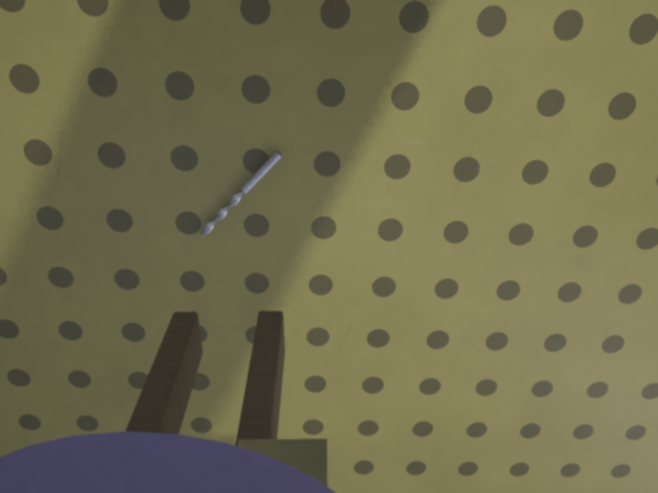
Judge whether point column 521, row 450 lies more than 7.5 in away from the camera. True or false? True
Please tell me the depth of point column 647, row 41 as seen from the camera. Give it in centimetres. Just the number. 24.4
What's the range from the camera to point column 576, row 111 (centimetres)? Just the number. 25.7
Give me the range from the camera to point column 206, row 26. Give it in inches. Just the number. 9.3
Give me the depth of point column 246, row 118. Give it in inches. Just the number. 10.0
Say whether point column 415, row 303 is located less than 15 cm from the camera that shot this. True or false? False
